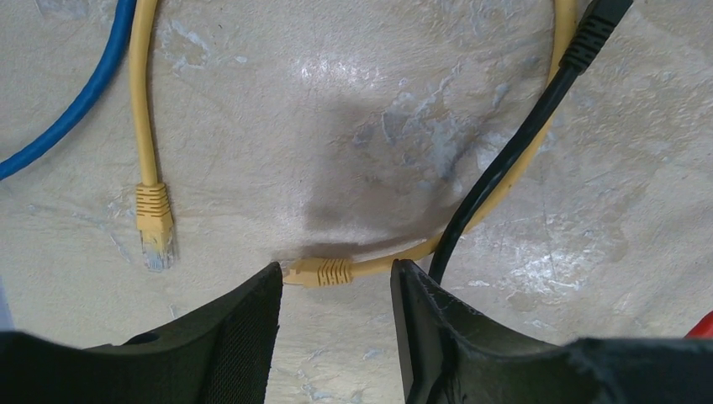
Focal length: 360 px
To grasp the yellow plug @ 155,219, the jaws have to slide left.
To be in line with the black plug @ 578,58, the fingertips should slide 8.1 cm right.
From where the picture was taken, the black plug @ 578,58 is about 12.0 cm away.
